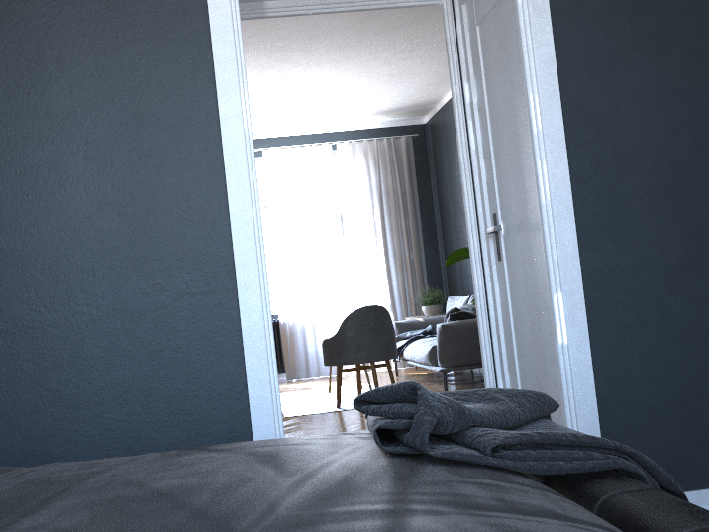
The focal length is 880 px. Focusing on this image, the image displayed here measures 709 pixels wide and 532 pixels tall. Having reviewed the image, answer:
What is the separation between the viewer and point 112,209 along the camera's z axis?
9.43 ft

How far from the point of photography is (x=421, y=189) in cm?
1088

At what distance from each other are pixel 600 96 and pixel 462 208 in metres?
6.51

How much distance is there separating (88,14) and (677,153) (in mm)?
2087

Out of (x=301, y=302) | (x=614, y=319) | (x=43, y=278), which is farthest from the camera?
(x=301, y=302)

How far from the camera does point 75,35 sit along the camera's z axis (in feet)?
9.48

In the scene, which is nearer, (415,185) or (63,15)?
(63,15)

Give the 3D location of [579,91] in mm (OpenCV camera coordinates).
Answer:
(788, -610, 3112)

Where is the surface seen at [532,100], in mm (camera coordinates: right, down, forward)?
(617, -575, 3084)

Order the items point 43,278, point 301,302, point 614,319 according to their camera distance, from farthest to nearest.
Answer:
point 301,302
point 614,319
point 43,278

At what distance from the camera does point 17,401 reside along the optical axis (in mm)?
2804

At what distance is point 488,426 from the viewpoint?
1.44m

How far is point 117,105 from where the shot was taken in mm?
2896

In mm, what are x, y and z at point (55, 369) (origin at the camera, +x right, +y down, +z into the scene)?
(-973, 336, 2824)

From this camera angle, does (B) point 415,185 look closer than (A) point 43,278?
No

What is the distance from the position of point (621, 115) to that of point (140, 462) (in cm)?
223

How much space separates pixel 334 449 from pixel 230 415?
4.95 feet

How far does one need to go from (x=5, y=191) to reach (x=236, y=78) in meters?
0.84

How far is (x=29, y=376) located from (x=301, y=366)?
7636 millimetres

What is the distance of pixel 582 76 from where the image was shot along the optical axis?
3.11 m

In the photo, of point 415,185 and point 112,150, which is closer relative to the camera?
point 112,150

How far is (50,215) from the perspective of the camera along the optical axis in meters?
2.85

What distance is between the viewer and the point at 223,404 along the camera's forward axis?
289 cm
